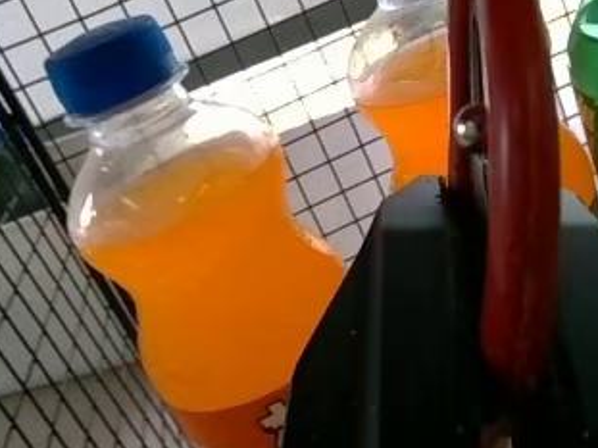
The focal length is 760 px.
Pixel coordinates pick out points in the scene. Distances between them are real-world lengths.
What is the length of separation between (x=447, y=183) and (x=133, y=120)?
0.118 m

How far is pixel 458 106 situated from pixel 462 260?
23mm

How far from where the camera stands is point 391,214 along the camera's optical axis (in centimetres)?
7.9

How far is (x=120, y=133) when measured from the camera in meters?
0.187

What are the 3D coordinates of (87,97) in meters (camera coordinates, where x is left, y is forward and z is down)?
(0.048, 0.180, -0.030)

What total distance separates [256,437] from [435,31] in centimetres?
11.6

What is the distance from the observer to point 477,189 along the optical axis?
3.05 inches

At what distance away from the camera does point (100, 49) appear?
17.7 centimetres

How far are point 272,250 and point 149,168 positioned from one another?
0.114 feet

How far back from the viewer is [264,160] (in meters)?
0.183

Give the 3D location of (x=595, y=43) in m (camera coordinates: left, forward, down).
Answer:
(-0.083, 0.200, -0.050)

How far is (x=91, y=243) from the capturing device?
0.602ft

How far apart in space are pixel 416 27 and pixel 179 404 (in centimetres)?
11.6

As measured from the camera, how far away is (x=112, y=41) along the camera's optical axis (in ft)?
0.587

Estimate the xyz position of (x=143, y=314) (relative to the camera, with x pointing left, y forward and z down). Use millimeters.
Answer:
(37, 196, 22)

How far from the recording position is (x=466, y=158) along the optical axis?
0.078 m

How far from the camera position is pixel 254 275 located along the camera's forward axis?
0.608 feet
